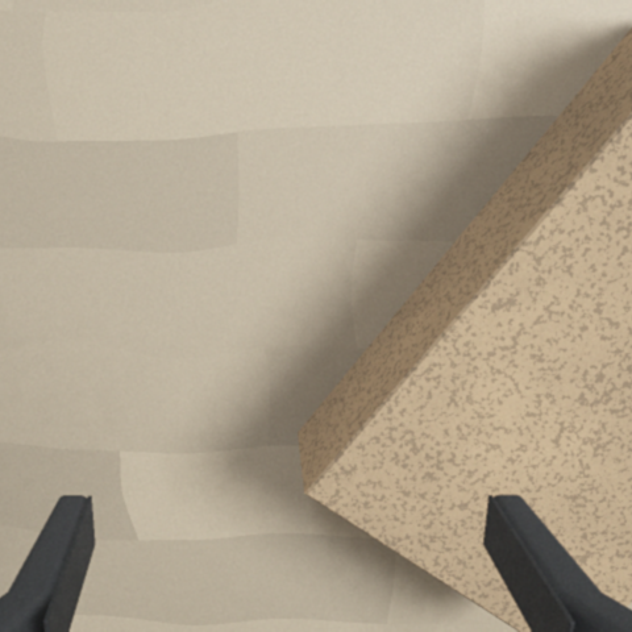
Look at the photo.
Report fingertip-to-box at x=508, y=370 range. -> approx. 10.4 cm
need to line up on the point at x=213, y=278, how much each way -> left: 1.7 cm, then up: 1.5 cm
how much do we shift the wrist sideways to center the fingers on the point at x=411, y=157 -> right: 4.7 cm
Would the point at x=49, y=486 remain out ahead of the end effector after it moves 30 cm forward? Reply YES or NO. -> NO
